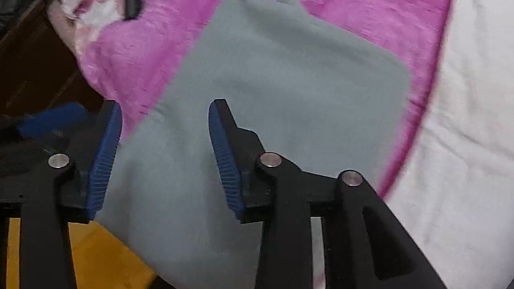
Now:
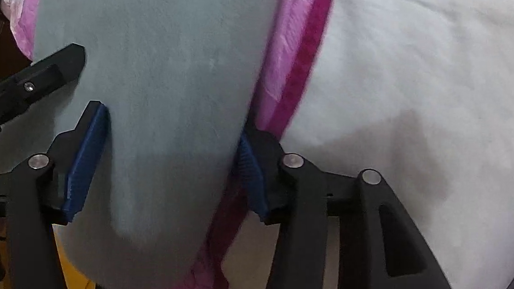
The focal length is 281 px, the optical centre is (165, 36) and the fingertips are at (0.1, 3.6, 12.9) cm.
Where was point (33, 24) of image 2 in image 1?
[128, 65]
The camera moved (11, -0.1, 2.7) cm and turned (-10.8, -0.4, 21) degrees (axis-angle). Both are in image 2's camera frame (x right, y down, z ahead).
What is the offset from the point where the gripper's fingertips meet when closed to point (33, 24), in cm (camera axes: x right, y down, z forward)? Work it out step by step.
Match in image 1: (128, 65)
Lens distortion: too large to triangulate
Depth by eye: about 28.8 cm
Right of the camera: about -14.8 cm
Down from the camera: about -1.3 cm
Offset = (right, down, depth) - fingertips = (-14.8, -1.3, 28.8) - (0.1, 3.6, 12.9) = (-14.9, -4.9, 15.9) cm
If I closed now, would that point be between the fingertips? no
